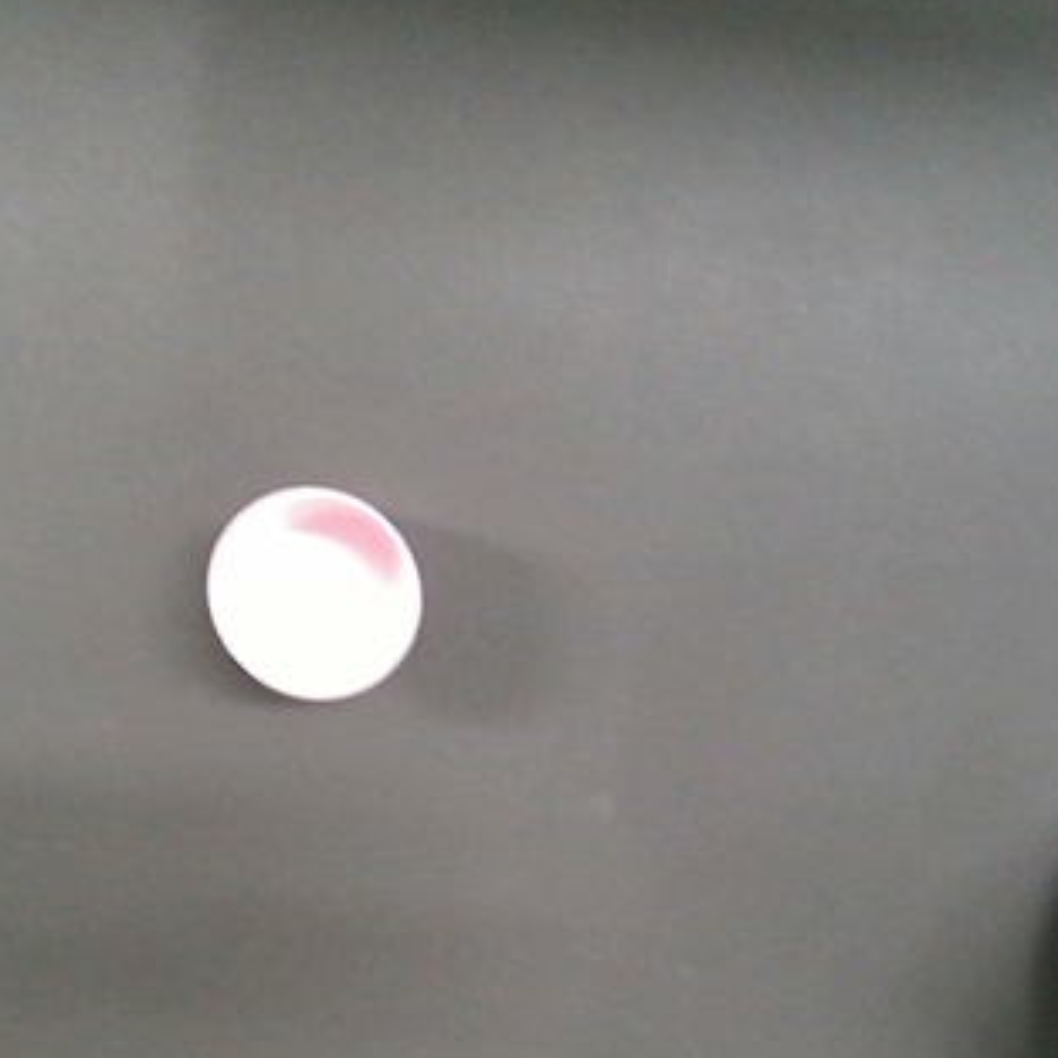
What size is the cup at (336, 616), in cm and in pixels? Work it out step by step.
Real size ≈ 9.0 cm
Edge pixels: (236, 516), (392, 672)
Apparent size = √((392 − 236)² + (672 − 516)²) = 221 px
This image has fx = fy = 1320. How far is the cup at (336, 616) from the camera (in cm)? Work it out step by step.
Distance from the camera = focal length × real size ÷ apparent size = 1320 × 9.0 ÷ 221 = 53.8 cm
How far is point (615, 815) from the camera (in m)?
0.573
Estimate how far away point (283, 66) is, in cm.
51.8
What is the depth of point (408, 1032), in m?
0.598
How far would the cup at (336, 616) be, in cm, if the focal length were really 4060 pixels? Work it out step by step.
Distance from the camera = focal length × real size ÷ apparent size = 4060 × 9.0 ÷ 221 = 165.3 cm
